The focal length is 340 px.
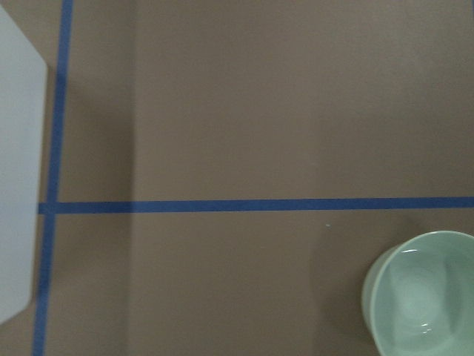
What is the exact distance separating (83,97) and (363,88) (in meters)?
0.256

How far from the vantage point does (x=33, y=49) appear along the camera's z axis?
0.281 metres

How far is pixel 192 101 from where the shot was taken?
0.311 metres

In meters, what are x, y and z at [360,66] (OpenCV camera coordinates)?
(0.115, -0.106, 0.323)

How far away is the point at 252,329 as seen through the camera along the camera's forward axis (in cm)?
28.8

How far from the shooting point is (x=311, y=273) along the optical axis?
0.297 metres

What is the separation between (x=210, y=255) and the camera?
29.4 cm

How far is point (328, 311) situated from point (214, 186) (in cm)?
14.4

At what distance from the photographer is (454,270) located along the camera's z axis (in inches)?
11.92

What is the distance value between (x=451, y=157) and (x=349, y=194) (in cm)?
10.3

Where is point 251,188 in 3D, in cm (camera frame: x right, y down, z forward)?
(1.2, 0.8, 30.3)

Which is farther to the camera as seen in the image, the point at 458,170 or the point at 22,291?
the point at 458,170

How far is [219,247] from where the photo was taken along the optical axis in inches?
11.63

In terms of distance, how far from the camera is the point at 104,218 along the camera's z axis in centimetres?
29.4

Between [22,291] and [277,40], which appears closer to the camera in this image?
[22,291]

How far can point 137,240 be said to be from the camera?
29.3 cm

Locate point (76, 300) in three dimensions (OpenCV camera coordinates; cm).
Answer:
(-13.3, 9.9, 28.4)

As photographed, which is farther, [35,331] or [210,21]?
[210,21]

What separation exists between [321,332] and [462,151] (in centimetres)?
20.9

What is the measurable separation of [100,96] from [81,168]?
0.218ft

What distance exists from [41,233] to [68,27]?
0.187 meters
